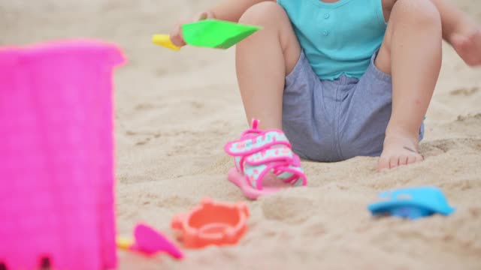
the blue plastic sand toy length estimate (meters) ... 0.09
the orange crab sand mold len (meters) ... 0.09
camera proximity the gray shorts vs the pink sandal ... pink sandal
